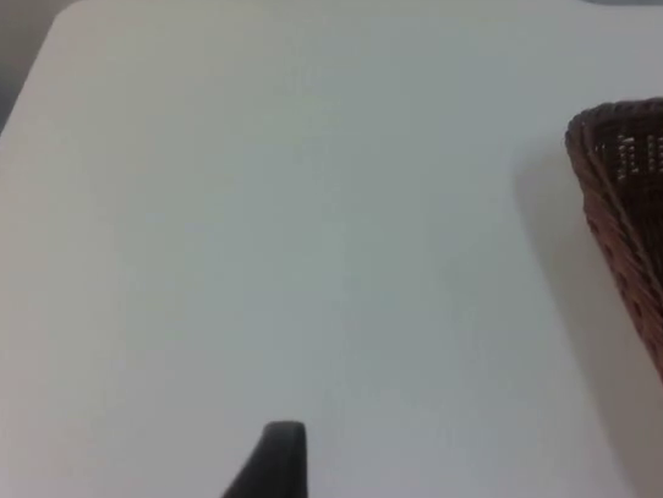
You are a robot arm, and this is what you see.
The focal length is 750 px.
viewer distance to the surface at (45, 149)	608 millimeters
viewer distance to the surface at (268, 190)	571 millimeters
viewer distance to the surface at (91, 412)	454 millimeters
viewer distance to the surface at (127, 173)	588 millimeters
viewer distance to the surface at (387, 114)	624 millimeters
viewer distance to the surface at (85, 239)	544 millimeters
